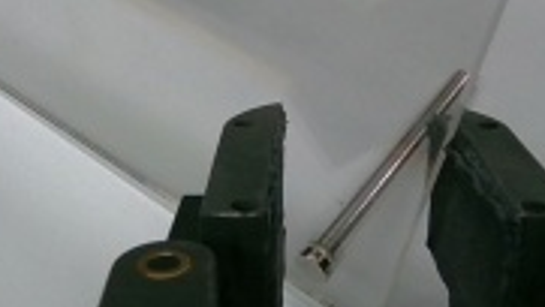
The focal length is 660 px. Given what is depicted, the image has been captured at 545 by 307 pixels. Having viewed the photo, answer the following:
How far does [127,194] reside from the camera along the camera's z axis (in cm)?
15.8

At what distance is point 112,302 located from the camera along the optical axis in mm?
66

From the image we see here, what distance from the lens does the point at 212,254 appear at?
0.242ft

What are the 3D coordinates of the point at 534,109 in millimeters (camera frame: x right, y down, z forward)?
(64, -11, 158)

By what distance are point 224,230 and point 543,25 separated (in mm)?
127

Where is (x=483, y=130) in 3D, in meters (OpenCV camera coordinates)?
(0.031, -0.003, 0.095)

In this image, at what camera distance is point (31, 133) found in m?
0.167

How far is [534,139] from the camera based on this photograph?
154 mm

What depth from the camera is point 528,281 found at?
0.075 metres

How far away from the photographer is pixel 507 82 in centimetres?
16.2

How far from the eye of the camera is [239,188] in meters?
0.083

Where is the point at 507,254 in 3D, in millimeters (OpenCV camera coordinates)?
(27, 12, 76)

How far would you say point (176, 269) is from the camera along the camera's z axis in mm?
72
